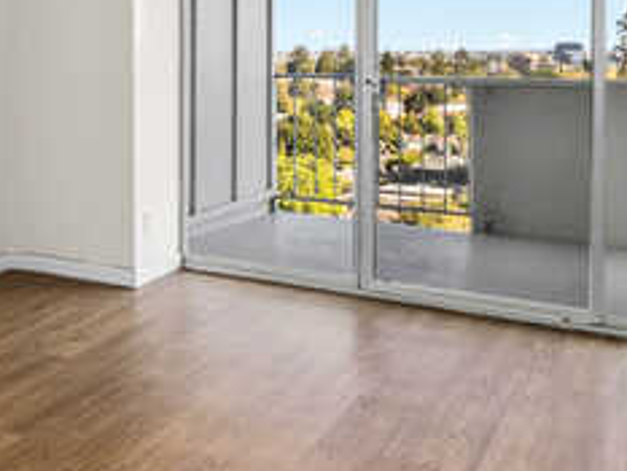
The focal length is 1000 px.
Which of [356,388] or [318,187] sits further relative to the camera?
[318,187]

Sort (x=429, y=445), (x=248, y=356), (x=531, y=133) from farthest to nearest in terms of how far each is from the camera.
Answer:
(x=531, y=133) > (x=248, y=356) > (x=429, y=445)

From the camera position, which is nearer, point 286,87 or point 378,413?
point 378,413

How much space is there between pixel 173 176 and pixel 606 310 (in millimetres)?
2123

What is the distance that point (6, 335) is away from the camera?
402 centimetres

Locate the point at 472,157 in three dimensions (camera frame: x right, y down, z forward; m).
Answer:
(0.69, -0.37, 4.79)

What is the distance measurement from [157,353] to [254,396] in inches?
22.8

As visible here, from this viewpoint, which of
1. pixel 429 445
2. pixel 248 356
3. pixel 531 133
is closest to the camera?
pixel 429 445

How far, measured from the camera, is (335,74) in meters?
4.93

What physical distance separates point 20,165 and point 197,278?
1105 millimetres

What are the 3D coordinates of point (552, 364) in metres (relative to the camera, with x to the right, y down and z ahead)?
(0.87, 0.48, 4.10)

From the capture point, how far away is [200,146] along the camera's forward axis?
5.31 meters

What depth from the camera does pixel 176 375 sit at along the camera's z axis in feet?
12.0

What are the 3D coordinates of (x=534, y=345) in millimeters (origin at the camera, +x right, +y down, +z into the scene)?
(849, 431, 4332)

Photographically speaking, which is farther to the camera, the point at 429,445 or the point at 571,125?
the point at 571,125

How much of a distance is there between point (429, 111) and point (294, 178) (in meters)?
0.79

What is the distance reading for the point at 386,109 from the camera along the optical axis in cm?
485

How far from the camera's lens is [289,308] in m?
4.66

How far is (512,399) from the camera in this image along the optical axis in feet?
12.0

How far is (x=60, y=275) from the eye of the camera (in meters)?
5.06

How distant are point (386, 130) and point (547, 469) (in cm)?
214

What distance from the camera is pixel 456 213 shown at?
4857 mm

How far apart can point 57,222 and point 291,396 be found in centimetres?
205
